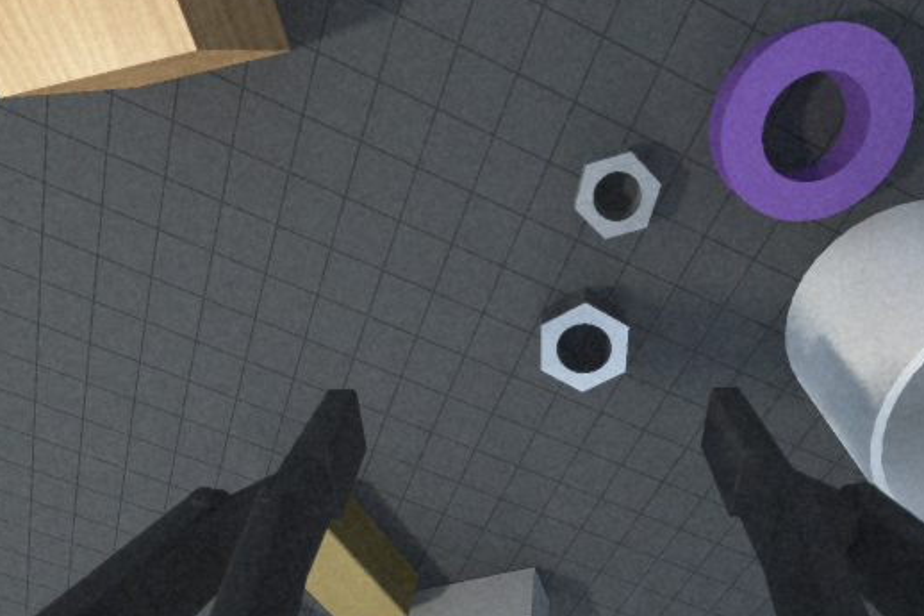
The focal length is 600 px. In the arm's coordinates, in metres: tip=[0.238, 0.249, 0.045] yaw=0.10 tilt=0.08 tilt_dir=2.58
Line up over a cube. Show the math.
Cube: pixel (115, 15)
Spot straight below the gripper: (542, 339)
Offset right in the picture ≈ -0.102 m
Offset up in the picture ≈ 0.102 m
Picture right, in the arm's axes = (cos(yaw), sin(yaw)) = (cos(0.10), sin(0.10)) = (0.995, 0.100)
Picture up, in the arm's axes = (-sin(yaw), cos(yaw)) = (-0.100, 0.995)
Move = offset right × picture right + offset up × picture up = -0.102 × (0.995, 0.100) + 0.102 × (-0.100, 0.995) = (-0.112, 0.091) m
Target = tip + move = (0.238, 0.249) + (-0.112, 0.091) = (0.126, 0.340) m
Length of the move = √((-0.112)² + 0.091²) = 0.144 m
Lined up before moving (within 0.02 m)? 0.144 ≥ 0.02, so no
